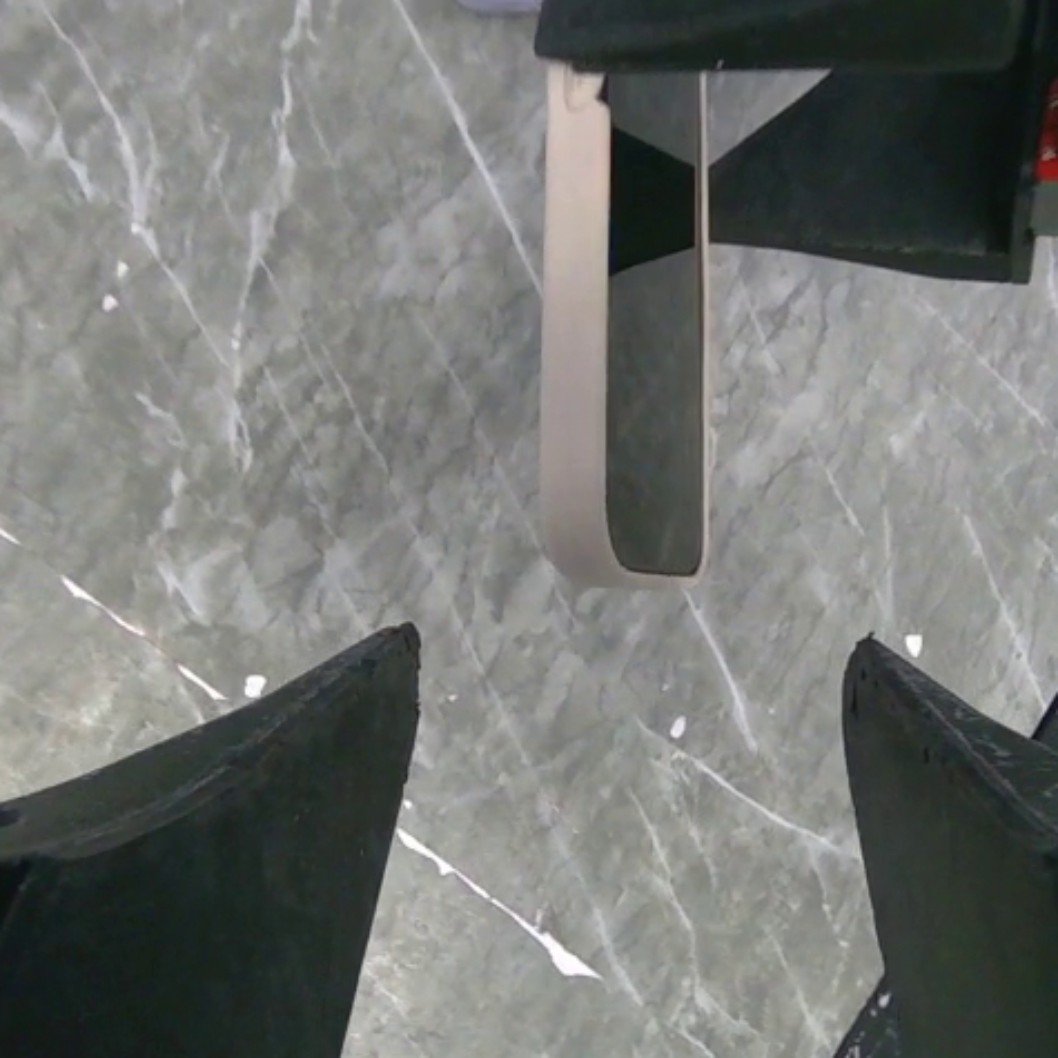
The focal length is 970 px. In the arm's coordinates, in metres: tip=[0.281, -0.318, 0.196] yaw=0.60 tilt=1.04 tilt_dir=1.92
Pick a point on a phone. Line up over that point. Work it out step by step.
Phone: at (627, 154)
Spot straight below the gripper: (437, 644)
Offset right in the picture ≈ 0.004 m
Offset up in the picture ≈ 0.088 m
Picture right, in the arm's axes = (cos(yaw), sin(yaw)) = (cos(0.60), sin(0.60)) = (0.825, 0.565)
Picture up, in the arm's axes = (-sin(yaw), cos(yaw)) = (-0.565, 0.825)
Move = offset right × picture right + offset up × picture up = 0.004 × (0.825, 0.565) + 0.088 × (-0.565, 0.825) = (-0.046, 0.075) m
Goal = tip + move = (0.281, -0.318) + (-0.046, 0.075) = (0.235, -0.243) m
Distance to move = √((-0.046)² + 0.075²) = 0.088 m
Lined up before moving (within 0.02 m)? 0.088 ≥ 0.02, so no
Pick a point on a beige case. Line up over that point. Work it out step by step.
Beige case: at (575, 310)
Spot straight below the gripper: (437, 644)
Offset right in the picture ≈ -0.006 m (measured in the arm's xy plane; from this camera angle, the point appears right of the landing spot)
Offset up in the picture ≈ 0.056 m
Picture right, in the arm's axes = (cos(yaw), sin(yaw)) = (cos(0.60), sin(0.60)) = (0.825, 0.565)
Picture up, in the arm's axes = (-sin(yaw), cos(yaw)) = (-0.565, 0.825)
Move = offset right × picture right + offset up × picture up = -0.006 × (0.825, 0.565) + 0.056 × (-0.565, 0.825) = (-0.037, 0.043) m
Goal = tip + move = (0.281, -0.318) + (-0.037, 0.043) = (0.244, -0.275) m
Distance to move = √((-0.037)² + 0.043²) = 0.057 m
Lined up before moving (within 0.02 m)? 0.057 ≥ 0.02, so no
